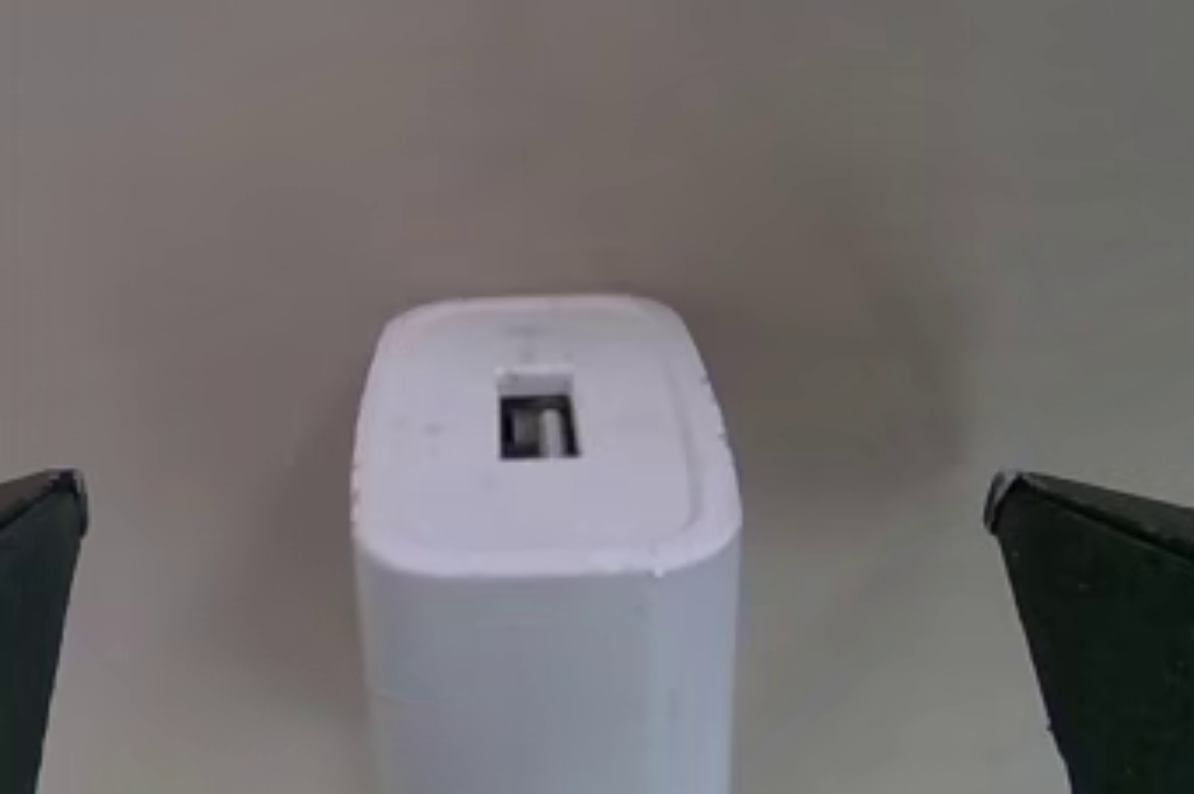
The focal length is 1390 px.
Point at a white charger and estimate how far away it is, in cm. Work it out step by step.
Location: (544, 690)
Opposite edges: (369, 710), (733, 710)
Size in the image = 733 - 369 = 364 px
Physical size ≈ 2.5 cm
Distance = focal length · physical size / size in the image = 1390 · 2.5 / 364 = 9.5 cm
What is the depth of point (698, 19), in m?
0.100
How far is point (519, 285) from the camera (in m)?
0.112
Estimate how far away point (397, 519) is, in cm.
9.0
